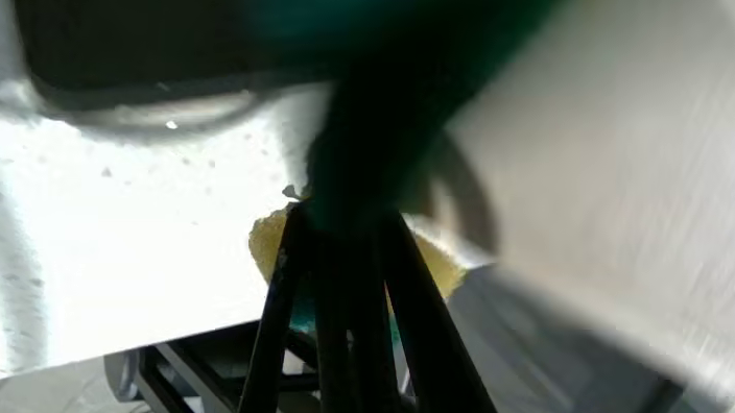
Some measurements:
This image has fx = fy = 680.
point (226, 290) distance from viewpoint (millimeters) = 246
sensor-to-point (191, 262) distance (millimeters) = 231
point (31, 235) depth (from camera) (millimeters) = 196
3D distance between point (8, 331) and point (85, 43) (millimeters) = 105
